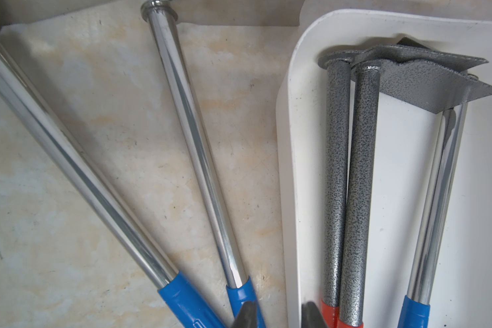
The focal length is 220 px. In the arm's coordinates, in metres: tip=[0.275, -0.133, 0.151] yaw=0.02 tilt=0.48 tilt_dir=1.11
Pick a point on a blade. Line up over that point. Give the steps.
Blade: pixel (250, 4)
Going straight down, the gripper lands at: (238, 222)
Error right in the picture: about 0.009 m
Error up in the picture: about 0.185 m
Picture right, in the arm's axes = (cos(yaw), sin(yaw)) = (cos(0.02), sin(0.02)) = (1.000, 0.020)
Picture up, in the arm's axes = (-sin(yaw), cos(yaw)) = (-0.020, 1.000)
Move = error right * picture right + error up * picture up = 0.009 * (1.000, 0.020) + 0.185 * (-0.020, 1.000) = (0.005, 0.185) m
Target = tip + move = (0.275, -0.133) + (0.005, 0.185) = (0.280, 0.052) m
Distance to move = sqrt(0.005^2 + 0.185^2) = 0.185 m
Already lined up (within 0.02 m)? 0.185 >= 0.02, so no
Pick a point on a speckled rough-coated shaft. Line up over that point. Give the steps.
Speckled rough-coated shaft: pixel (367, 70)
Going straight down, the gripper lands at: (238, 222)
Error right in the picture: about 0.116 m
Error up in the picture: about 0.137 m
Picture right, in the arm's axes = (cos(yaw), sin(yaw)) = (cos(0.02), sin(0.02)) = (1.000, 0.020)
Picture up, in the arm's axes = (-sin(yaw), cos(yaw)) = (-0.020, 1.000)
Move = error right * picture right + error up * picture up = 0.116 * (1.000, 0.020) + 0.137 * (-0.020, 1.000) = (0.113, 0.139) m
Target = tip + move = (0.275, -0.133) + (0.113, 0.139) = (0.388, 0.006) m
Distance to move = sqrt(0.113^2 + 0.139^2) = 0.179 m
Already lined up (within 0.02 m)? 0.179 >= 0.02, so no
